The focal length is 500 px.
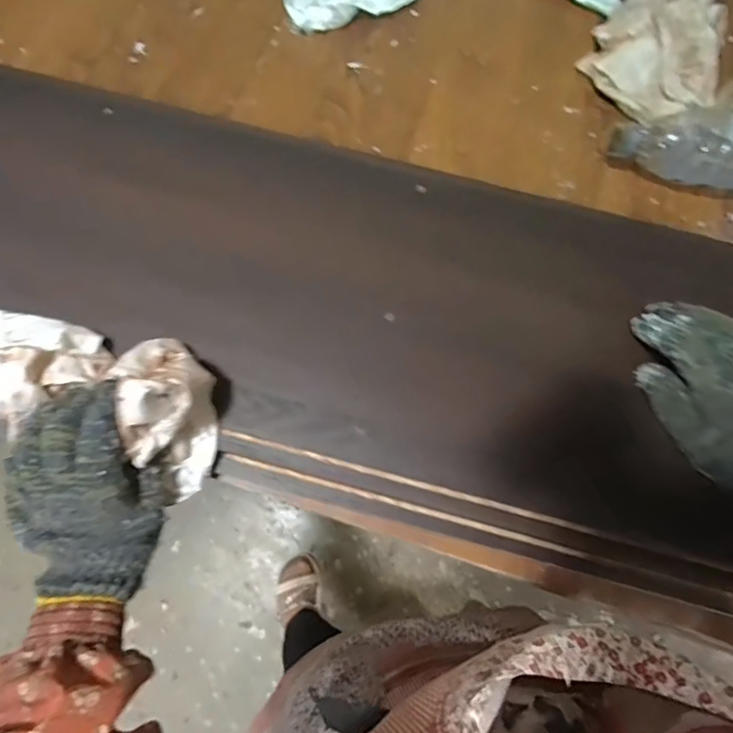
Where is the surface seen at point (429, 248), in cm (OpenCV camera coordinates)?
(5.7, -10.7, 44.2)

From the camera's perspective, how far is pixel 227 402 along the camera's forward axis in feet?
1.20

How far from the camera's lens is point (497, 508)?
1.189 ft

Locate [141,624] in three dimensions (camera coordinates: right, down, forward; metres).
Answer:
(-0.483, 0.551, 1.096)

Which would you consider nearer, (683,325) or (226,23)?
(683,325)

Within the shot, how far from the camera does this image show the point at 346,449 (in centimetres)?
36.9

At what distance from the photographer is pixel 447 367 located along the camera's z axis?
41.7 cm

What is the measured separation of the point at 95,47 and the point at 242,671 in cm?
114.8

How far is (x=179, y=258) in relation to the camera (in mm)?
400

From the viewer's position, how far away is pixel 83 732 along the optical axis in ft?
0.83

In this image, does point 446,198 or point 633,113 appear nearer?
point 446,198

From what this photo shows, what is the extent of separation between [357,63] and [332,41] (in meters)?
0.04

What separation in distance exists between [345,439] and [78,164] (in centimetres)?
33.3

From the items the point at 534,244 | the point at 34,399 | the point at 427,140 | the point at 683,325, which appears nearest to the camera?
the point at 34,399

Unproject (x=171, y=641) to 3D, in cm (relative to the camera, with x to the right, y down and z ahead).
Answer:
(-42.0, 58.9, 110.2)

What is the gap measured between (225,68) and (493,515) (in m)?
0.49

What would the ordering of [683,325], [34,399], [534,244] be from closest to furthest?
[34,399]
[683,325]
[534,244]

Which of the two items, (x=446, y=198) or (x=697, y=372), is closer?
(x=697, y=372)

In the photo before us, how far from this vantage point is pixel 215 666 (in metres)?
1.10

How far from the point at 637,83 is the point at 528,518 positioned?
1.422 ft

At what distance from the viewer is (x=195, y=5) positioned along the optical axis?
519mm

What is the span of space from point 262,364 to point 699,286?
0.37 meters

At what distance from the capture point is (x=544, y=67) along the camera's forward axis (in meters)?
0.51
